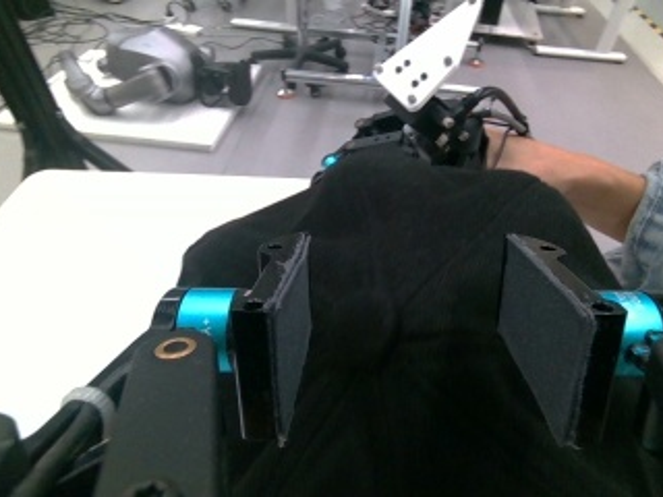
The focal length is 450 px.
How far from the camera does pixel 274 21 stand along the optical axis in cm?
280.9

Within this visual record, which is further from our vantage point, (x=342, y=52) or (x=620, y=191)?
(x=342, y=52)

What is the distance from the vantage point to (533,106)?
214.1 cm

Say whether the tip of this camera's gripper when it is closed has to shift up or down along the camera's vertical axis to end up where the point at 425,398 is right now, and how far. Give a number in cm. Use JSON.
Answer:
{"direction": "down", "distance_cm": 3.1}

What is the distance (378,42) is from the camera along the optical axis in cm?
255.2

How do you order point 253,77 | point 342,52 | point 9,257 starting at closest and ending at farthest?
point 9,257 → point 253,77 → point 342,52

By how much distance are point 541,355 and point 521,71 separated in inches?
108.27

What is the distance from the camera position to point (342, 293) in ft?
0.455

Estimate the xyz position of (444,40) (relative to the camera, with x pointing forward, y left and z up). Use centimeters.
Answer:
(27.9, -7.2, 13.2)

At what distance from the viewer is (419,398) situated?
114 millimetres

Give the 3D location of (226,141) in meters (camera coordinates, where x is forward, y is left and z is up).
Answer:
(1.816, 0.411, 0.423)

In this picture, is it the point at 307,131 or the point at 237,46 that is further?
the point at 237,46

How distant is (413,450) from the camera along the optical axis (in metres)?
0.110

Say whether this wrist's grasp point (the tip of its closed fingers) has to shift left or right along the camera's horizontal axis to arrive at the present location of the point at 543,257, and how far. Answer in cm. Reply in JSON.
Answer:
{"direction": "right", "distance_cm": 2.7}

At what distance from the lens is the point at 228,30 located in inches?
106.21

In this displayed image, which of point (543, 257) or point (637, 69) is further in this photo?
point (637, 69)

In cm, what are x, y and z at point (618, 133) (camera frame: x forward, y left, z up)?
(197.9, -132.7, 53.2)

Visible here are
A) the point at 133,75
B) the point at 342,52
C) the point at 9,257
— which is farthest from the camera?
the point at 342,52

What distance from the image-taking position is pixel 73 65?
1.945m

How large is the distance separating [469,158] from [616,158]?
1.925 meters

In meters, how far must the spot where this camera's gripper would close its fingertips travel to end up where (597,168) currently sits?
0.306

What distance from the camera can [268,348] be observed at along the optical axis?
0.079 meters

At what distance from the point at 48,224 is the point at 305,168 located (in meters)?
1.242

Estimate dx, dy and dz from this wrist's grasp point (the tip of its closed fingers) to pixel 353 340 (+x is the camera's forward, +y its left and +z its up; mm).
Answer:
(9, 12, -17)

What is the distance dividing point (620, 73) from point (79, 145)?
8.947ft

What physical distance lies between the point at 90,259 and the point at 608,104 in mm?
2493

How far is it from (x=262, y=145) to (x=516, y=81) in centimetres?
145.4
